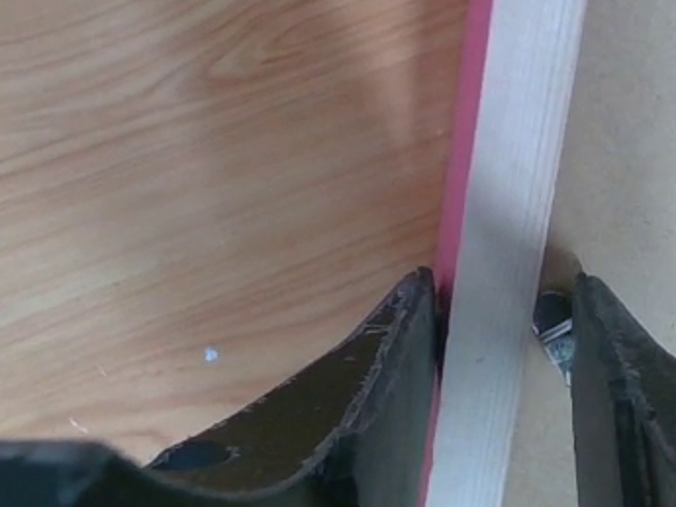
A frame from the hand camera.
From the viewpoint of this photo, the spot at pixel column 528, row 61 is 131 millimeters away.
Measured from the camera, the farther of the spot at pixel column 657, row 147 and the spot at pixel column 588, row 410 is the spot at pixel column 657, row 147.
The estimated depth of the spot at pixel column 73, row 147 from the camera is 145 millimeters.
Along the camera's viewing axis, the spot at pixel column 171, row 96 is 141 millimeters out.
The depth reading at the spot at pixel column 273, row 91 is 141 millimeters.
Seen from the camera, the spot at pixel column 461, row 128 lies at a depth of 141 millimeters.
